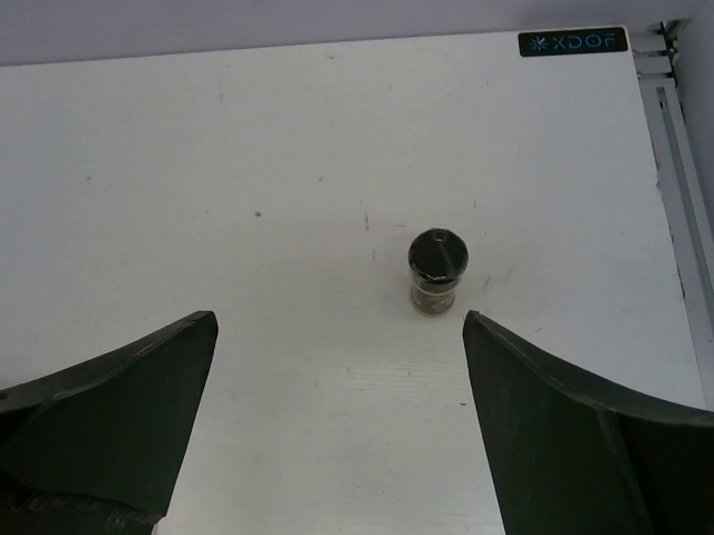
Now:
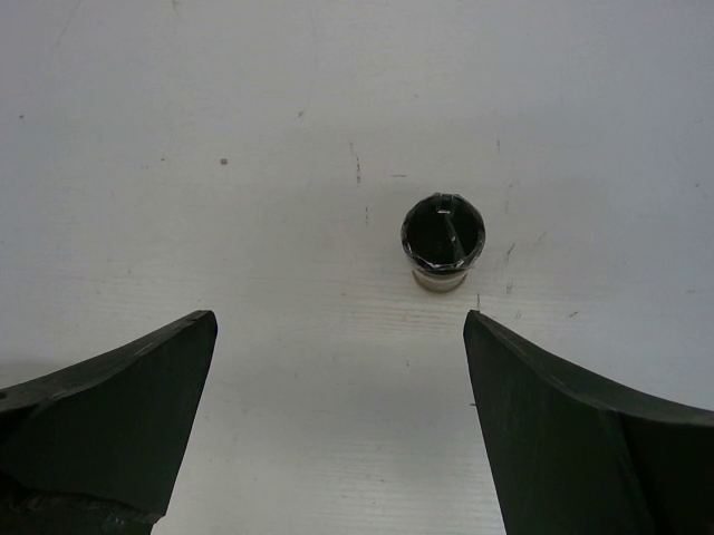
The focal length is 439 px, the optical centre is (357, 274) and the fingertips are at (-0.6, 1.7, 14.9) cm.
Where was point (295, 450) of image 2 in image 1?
[314, 449]
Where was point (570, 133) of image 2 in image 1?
[527, 195]
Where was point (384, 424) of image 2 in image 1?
[391, 423]
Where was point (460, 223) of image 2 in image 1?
[450, 248]
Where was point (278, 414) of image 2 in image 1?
[299, 417]
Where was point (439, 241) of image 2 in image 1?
[435, 260]
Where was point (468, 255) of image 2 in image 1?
[457, 269]
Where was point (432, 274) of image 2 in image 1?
[430, 285]
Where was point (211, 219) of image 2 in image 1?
[246, 258]
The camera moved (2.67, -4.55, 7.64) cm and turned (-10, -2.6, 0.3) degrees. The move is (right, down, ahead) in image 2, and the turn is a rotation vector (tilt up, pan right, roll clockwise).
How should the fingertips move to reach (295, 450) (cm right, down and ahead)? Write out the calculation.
Match in image 1: (314, 449)
Lens distortion: small
Corrected for the turn = (314, 449) rotated by (10, 2.6, -0.3) degrees = (336, 365)
Disparity in y = 365 - 450 = -85 px
Pixels from centre = 365 - 274 = 91 px
Depth = (focal length * move down - pixels from centre * move ahead) / disparity = (439 * (-4.55) - 91 * 7.64) / (-85) = (-1997.45 - 695.24) / (-85) = -2692.69 / (-85) = 31.7 cm
Right of the camera ≈ -4.6 cm
Down from the camera ≈ 12.9 cm
From the fingertips = (right, down, depth) - fingertips = (-4.6, 12.9, 31.7) - (-0.6, 1.7, 14.9) = (-4.0, 11.2, 16.8) cm
Between the fingers? no
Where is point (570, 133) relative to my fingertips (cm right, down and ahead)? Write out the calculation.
Match in image 1: (527, 195)
Lens distortion: small
Corrected for the turn = (527, 195) rotated by (10, 2.6, -0.3) degrees = (559, 109)
Disparity in y = 109 - 133 = -24 px
Pixels from centre = 109 - 274 = -165 px
Depth = (focal length * move down - pixels from centre * move ahead) / disparity = (439 * (-4.55) - (-165) * 7.64) / (-24) = (-1997.45 - (-1260.6)) / (-24) = -736.85 / (-24) = 30.7 cm
Right of the camera ≈ 15.1 cm
Down from the camera ≈ -10.0 cm
From the fingertips = (right, down, depth) - fingertips = (15.1, -10.0, 30.7) - (-0.6, 1.7, 14.9) = (15.7, -11.7, 15.8) cm
Between the fingers? no
